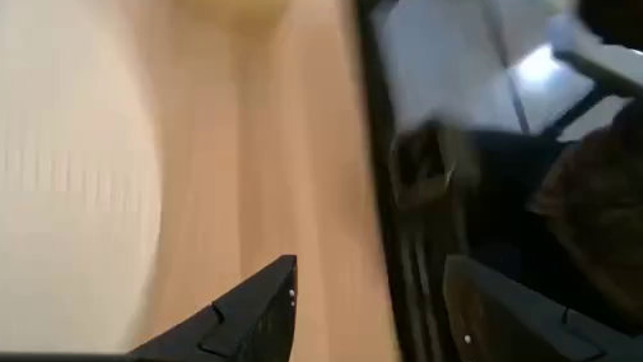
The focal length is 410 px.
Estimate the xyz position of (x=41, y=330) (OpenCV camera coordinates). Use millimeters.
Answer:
(-109, 58, 155)

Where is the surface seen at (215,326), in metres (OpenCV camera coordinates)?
(-0.017, 0.023, 0.064)

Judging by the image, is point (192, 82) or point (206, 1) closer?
point (192, 82)

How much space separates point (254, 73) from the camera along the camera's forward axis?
272 mm

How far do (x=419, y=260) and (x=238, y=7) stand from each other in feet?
0.672

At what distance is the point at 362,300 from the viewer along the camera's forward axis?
0.238 metres

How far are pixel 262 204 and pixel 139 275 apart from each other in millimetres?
75

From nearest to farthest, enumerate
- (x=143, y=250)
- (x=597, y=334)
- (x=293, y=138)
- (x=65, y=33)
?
(x=597, y=334), (x=143, y=250), (x=65, y=33), (x=293, y=138)

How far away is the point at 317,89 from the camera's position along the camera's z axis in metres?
0.295

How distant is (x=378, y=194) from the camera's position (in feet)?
0.913

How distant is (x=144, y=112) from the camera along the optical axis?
0.218 meters

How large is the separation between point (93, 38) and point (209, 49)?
0.215 ft

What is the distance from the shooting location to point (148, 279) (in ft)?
0.601

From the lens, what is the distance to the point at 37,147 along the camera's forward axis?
183 millimetres

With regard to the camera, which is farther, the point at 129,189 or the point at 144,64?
the point at 144,64

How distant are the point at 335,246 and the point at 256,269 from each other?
0.157m

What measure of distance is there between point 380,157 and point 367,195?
0.035 m

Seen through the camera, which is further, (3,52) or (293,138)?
(293,138)

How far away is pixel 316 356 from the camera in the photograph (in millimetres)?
209

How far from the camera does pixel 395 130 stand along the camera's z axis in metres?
0.319

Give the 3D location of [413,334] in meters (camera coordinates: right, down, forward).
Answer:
(0.055, 0.092, 0.243)

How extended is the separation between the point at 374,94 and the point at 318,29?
0.219 feet

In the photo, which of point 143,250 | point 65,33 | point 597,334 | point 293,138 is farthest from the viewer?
point 293,138
